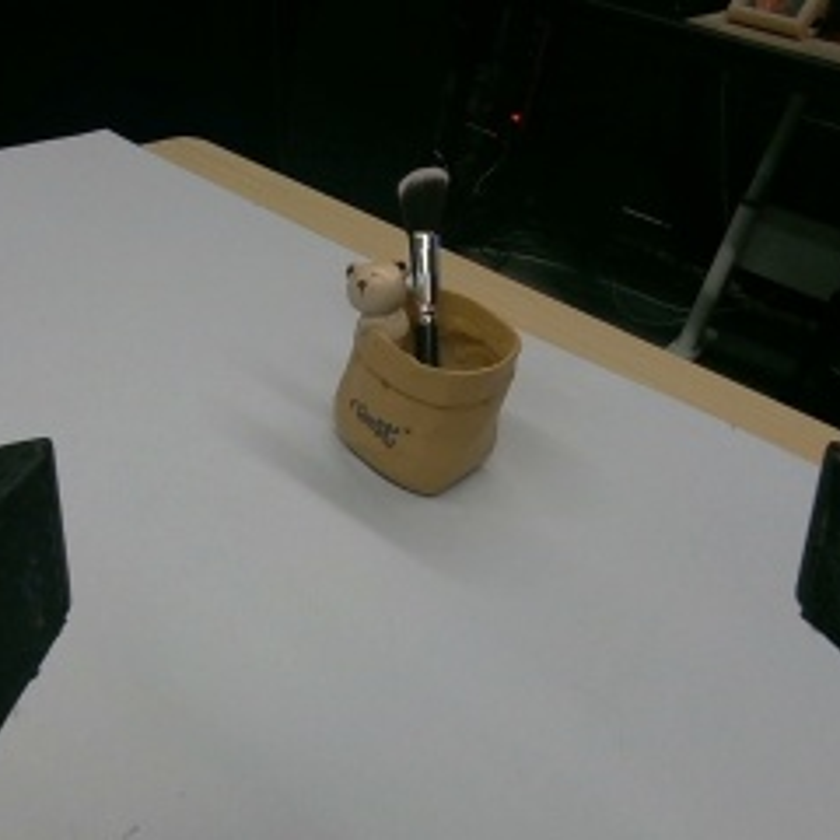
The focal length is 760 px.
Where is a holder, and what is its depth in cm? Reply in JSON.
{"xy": [414, 411], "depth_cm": 34.8}
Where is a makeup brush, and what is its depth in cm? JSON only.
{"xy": [425, 183], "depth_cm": 37.0}
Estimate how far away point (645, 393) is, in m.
0.473
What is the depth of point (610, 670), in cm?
31.3
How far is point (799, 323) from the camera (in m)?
1.950
